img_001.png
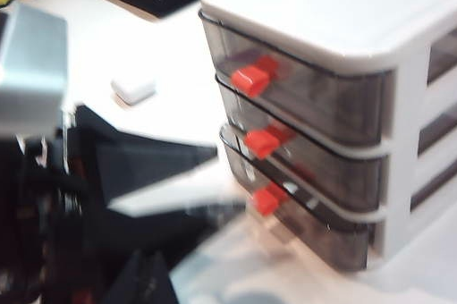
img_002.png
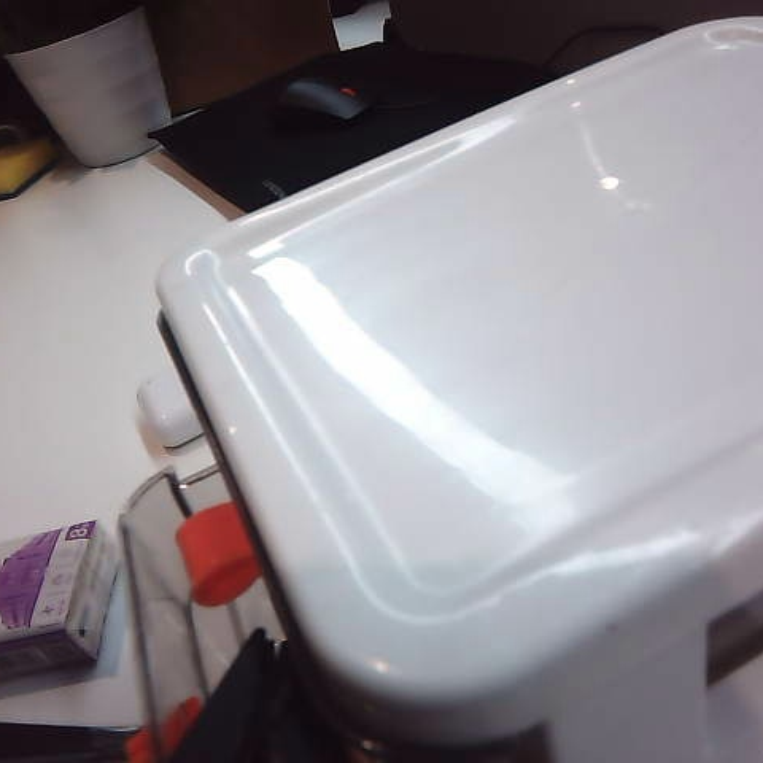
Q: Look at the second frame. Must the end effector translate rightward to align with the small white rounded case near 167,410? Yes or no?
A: no
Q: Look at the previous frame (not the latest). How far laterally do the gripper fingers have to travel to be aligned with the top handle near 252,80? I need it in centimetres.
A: 4.1 right
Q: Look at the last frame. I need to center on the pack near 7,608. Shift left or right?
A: left
